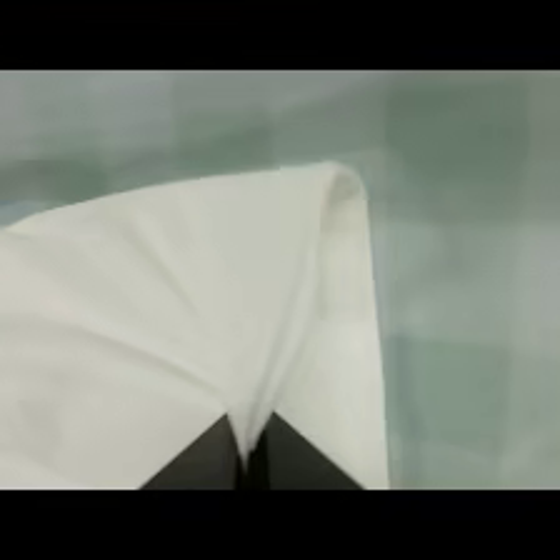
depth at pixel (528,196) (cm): 17.1
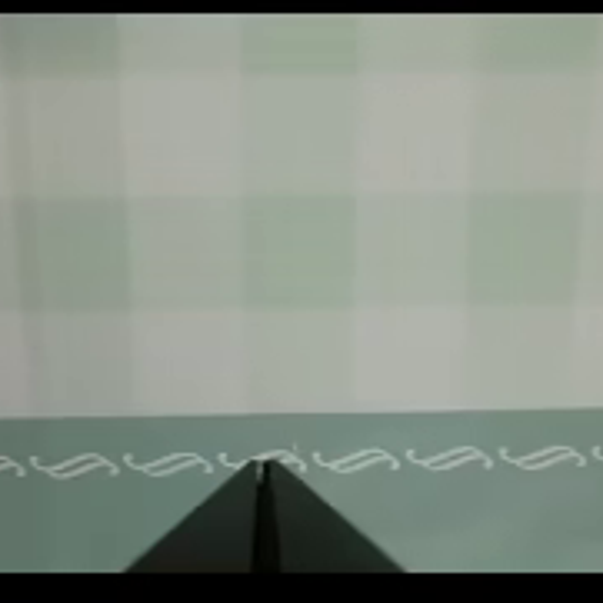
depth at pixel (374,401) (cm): 30.3
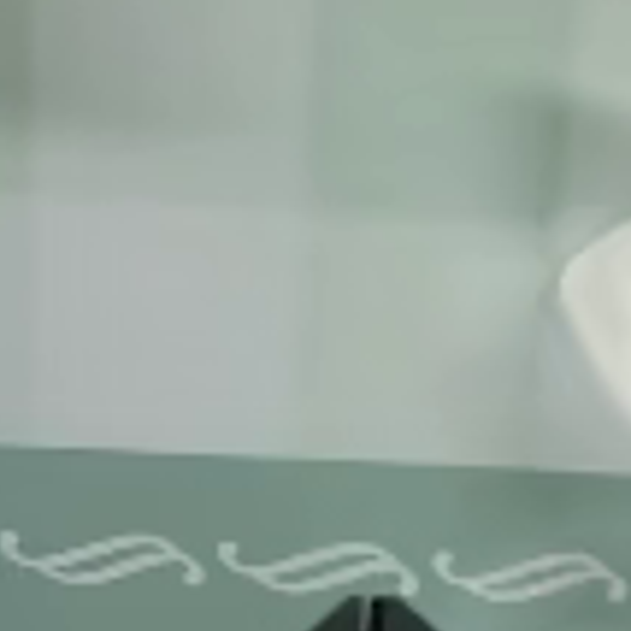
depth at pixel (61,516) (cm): 23.7
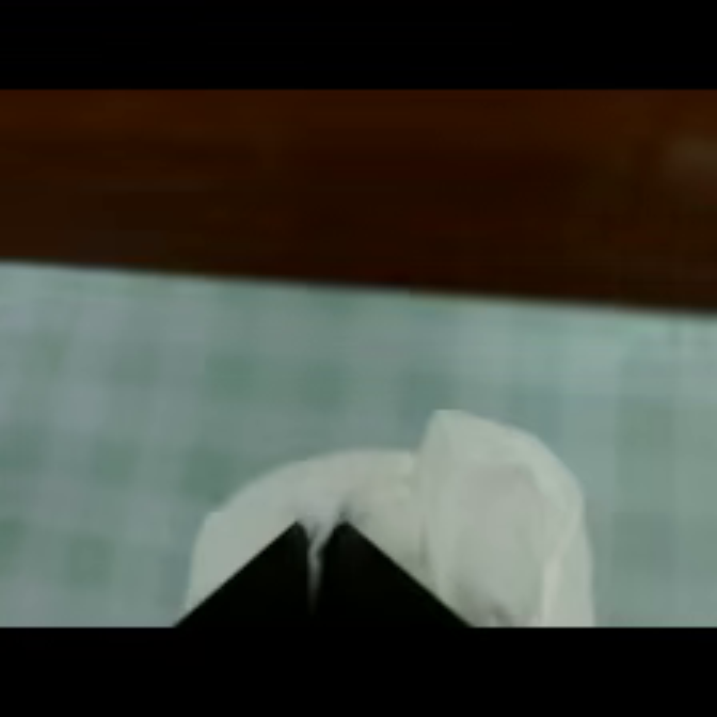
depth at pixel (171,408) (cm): 59.3
